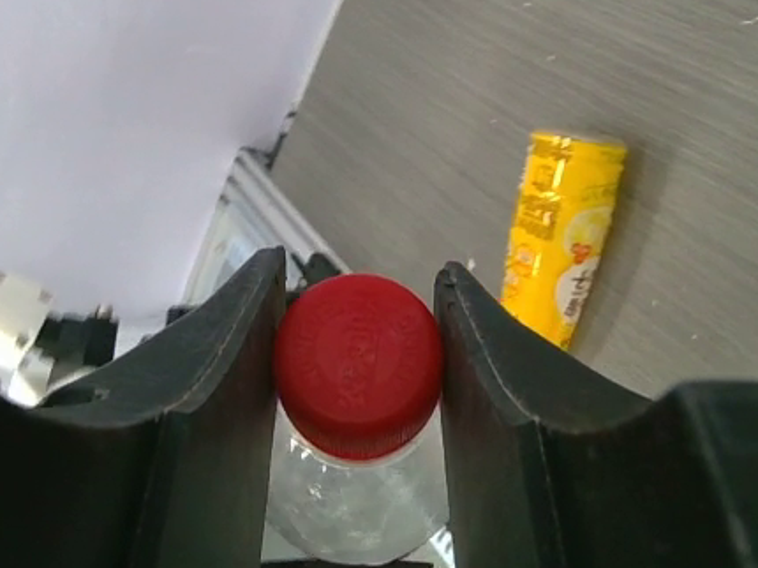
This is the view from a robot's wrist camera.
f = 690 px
The red cap is roughly 0.028 m across.
The distance from the camera to the bottle at (372, 436) comes out to 0.113 m.
